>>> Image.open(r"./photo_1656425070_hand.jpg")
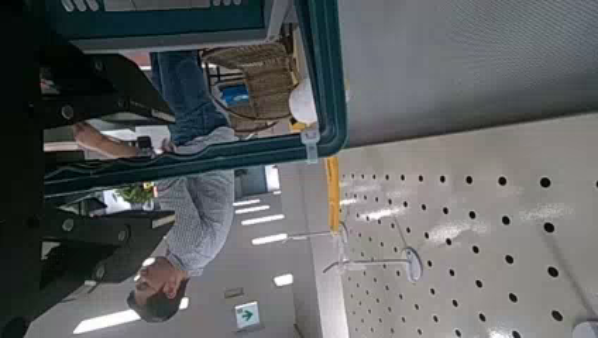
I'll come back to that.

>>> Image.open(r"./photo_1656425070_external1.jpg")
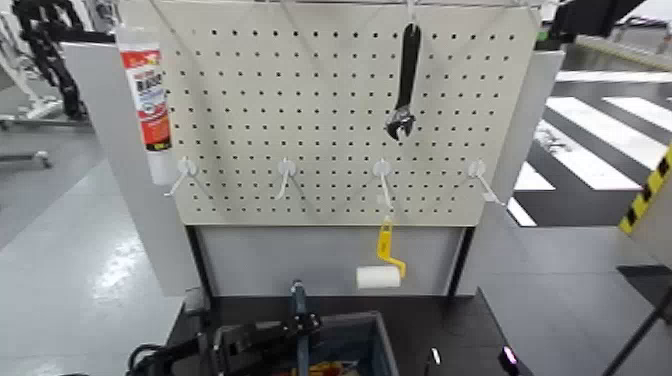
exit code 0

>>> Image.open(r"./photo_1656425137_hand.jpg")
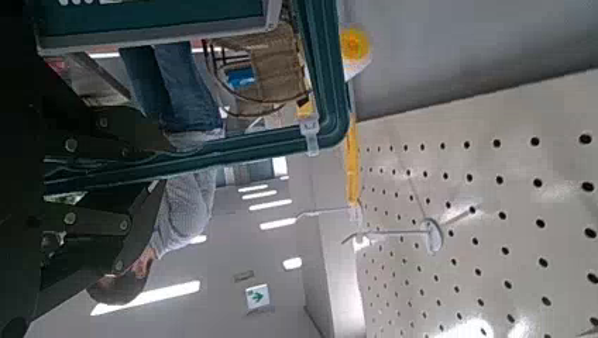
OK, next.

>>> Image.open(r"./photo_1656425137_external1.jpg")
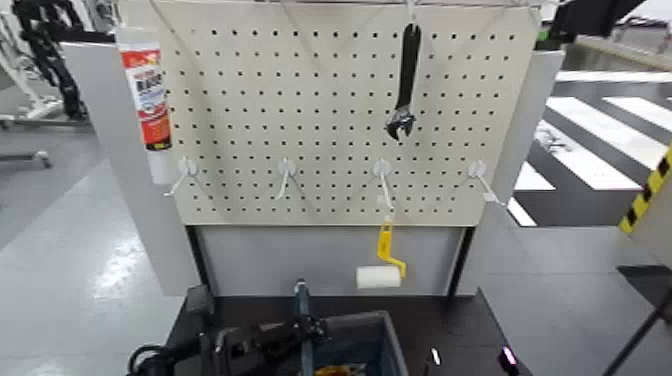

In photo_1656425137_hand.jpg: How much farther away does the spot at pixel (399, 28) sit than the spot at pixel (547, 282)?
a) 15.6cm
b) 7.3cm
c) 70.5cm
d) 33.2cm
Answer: a)
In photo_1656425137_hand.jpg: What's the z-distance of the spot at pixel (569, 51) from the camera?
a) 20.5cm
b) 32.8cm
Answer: a)
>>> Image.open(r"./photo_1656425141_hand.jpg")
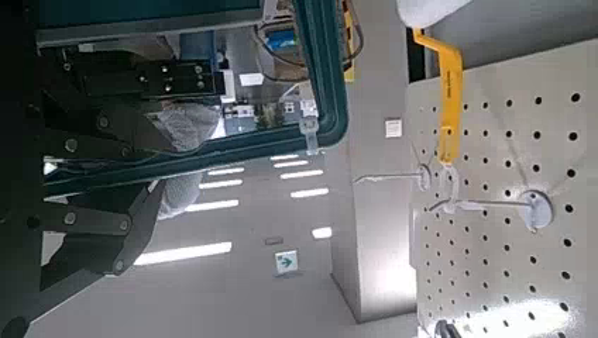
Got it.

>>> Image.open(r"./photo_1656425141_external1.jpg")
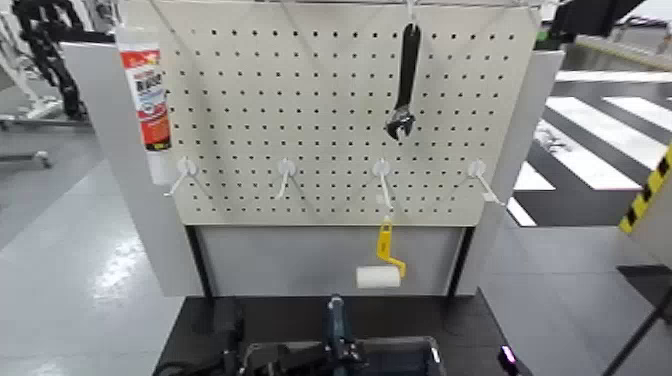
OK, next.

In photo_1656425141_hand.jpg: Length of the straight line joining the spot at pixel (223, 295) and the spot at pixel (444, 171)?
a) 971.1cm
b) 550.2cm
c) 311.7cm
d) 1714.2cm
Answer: c)
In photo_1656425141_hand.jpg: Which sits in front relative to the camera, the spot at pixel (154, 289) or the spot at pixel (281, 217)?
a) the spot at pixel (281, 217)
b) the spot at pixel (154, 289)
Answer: b)
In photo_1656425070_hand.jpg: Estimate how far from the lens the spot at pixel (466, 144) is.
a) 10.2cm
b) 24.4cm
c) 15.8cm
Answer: b)
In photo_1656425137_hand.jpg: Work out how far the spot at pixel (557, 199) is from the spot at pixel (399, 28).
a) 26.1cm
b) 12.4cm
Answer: a)
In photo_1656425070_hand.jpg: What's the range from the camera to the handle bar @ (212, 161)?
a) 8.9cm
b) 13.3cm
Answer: b)
